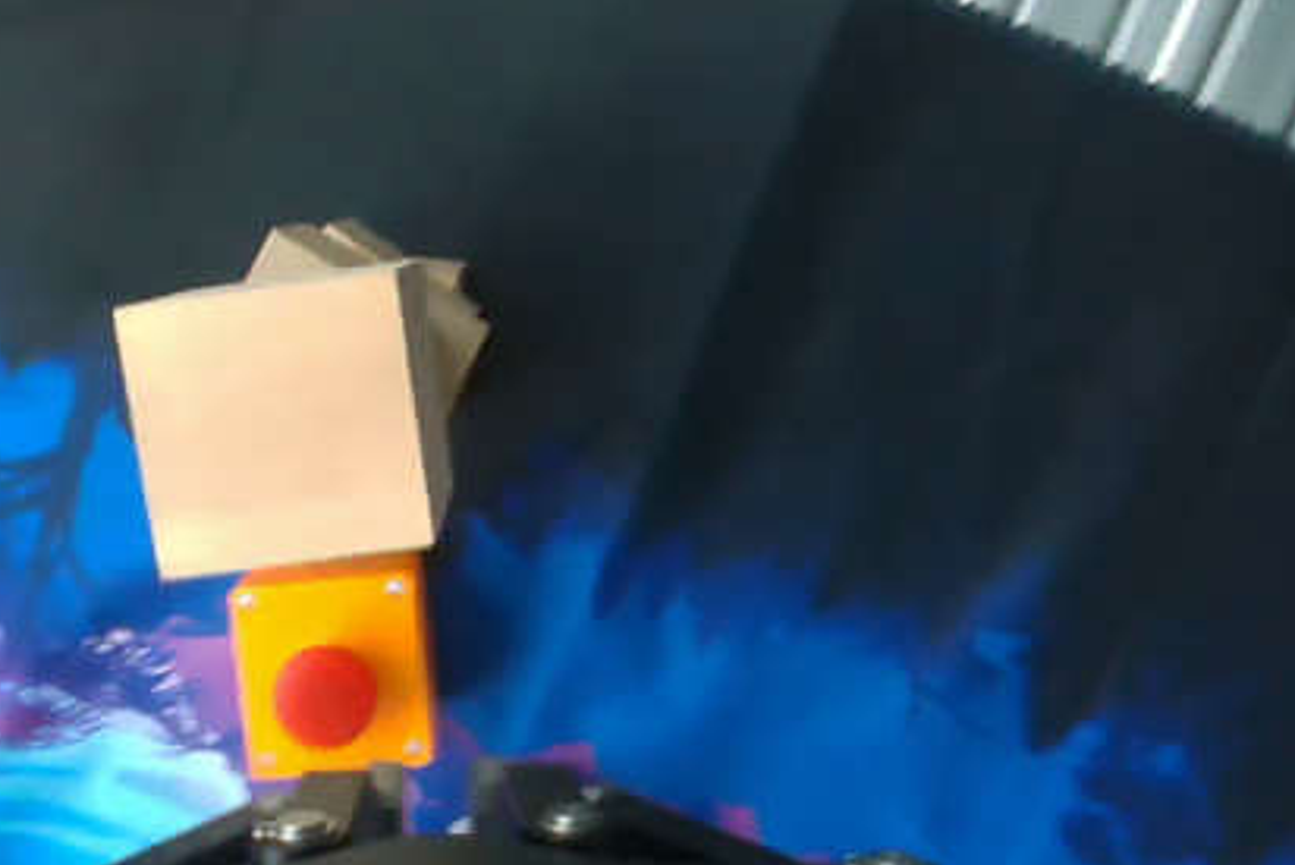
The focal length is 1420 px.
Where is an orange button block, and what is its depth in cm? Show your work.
Position in the image: (337, 693)
Opposite edges: (240, 679), (428, 657)
Span in pixels = sqrt((428 - 240)**2 + (679 - 657)**2) = 189 px
True span ~ 7.4 cm
Depth = focal length * true span / span in pixels = 1420 * 7.4 / 189 = 55.6 cm
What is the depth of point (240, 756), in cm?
62.7
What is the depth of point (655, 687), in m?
0.608
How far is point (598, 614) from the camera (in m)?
0.604
